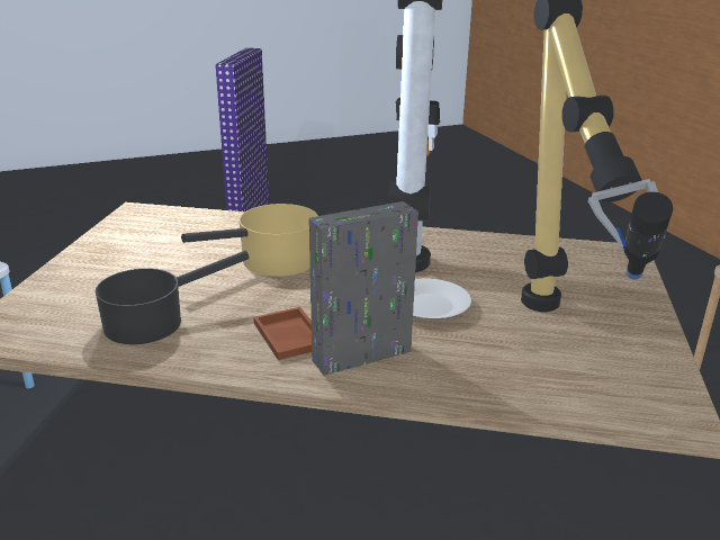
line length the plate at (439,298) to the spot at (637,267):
0.5 m
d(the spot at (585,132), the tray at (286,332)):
0.7 m
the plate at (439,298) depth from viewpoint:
1.7 m
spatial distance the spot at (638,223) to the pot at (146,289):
1.0 m
